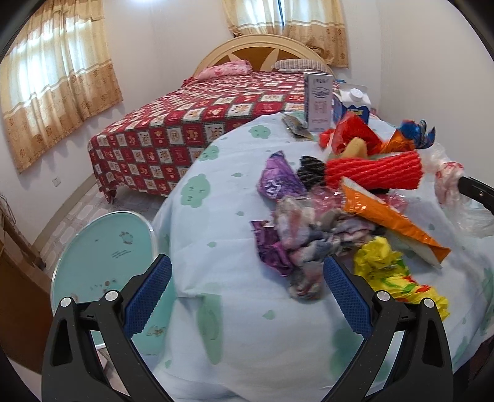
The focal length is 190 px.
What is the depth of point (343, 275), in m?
0.084
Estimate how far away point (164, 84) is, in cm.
240.5
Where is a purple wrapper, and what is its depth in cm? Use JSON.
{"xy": [278, 182], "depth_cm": 20.2}
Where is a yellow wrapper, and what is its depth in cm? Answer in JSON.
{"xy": [381, 265], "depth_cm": 11.1}
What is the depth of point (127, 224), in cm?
27.4
